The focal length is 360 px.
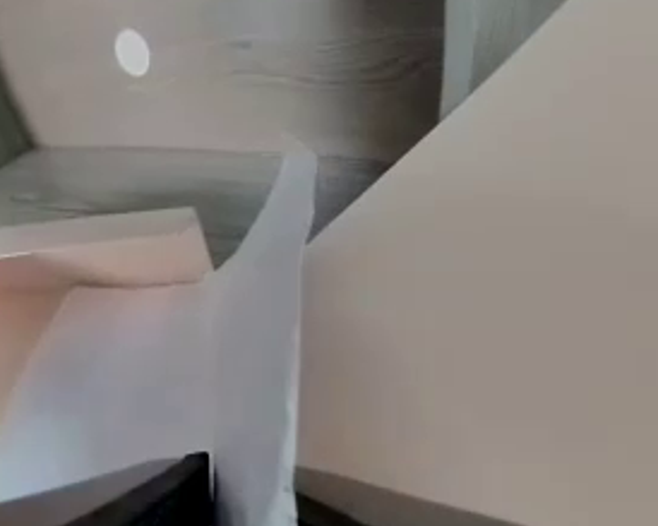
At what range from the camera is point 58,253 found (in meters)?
0.165

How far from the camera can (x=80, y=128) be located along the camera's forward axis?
402 mm

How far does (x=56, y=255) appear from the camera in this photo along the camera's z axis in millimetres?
167

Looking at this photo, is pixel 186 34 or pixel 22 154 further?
pixel 22 154

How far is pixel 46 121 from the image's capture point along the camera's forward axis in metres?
0.407

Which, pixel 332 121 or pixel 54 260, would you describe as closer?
pixel 54 260

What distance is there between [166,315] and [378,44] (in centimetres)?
25.3

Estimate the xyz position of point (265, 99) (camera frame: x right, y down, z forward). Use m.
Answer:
(-0.053, -0.153, 0.323)

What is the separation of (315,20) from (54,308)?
0.956ft

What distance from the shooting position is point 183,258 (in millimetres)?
194

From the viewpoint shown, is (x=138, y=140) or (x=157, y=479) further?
(x=138, y=140)

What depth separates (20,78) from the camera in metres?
0.363

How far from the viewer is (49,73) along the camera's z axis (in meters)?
0.350

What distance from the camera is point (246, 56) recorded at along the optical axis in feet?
0.976

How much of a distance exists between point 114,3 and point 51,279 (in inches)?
11.69

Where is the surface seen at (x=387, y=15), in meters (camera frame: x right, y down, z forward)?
(0.053, -0.182, 0.253)

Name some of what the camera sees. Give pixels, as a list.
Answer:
- sheet [253, 356]

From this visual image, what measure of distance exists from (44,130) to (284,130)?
1.302ft
